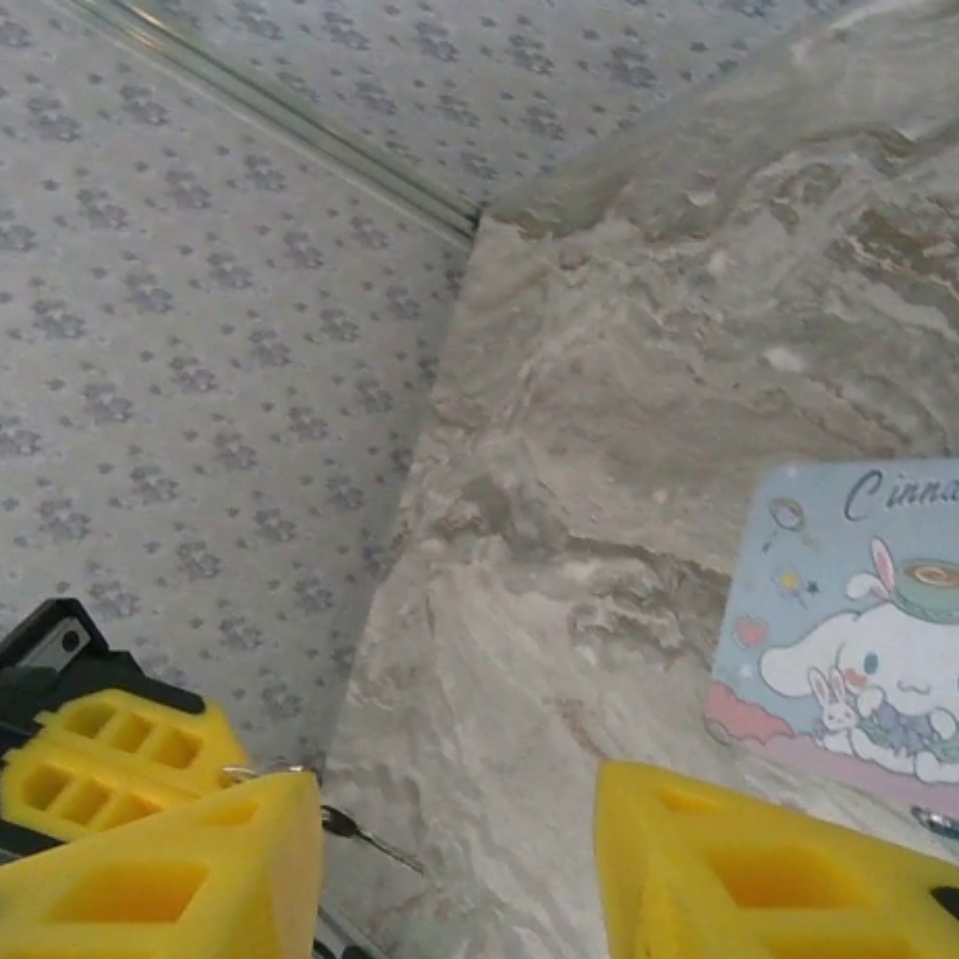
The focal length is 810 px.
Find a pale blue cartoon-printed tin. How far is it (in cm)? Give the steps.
Location: (914, 642)
Edges: (909, 461), (909, 802)
Size in pixels = 802 − 461 = 341 px
Actual size ≈ 12.9 cm
Depth = focal length × actual size ÷ size in pixels = 810 × 12.9 ÷ 341 = 30.6 cm
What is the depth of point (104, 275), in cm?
77.0
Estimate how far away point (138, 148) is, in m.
0.788
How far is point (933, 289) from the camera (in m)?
0.421
